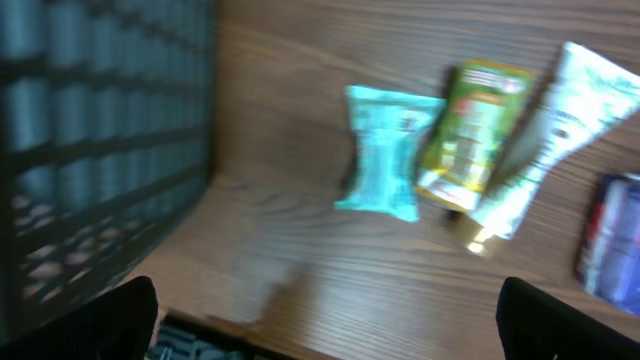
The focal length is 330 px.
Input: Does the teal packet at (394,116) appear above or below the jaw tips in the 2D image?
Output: Above
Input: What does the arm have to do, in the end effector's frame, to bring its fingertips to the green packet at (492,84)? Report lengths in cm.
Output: Right 14.6 centimeters / up 2.5 centimeters / forward 21.3 centimeters
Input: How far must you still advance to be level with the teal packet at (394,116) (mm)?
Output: 238 millimeters
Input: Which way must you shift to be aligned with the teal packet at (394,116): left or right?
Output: Right
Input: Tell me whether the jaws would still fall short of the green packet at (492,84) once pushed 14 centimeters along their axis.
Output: Yes
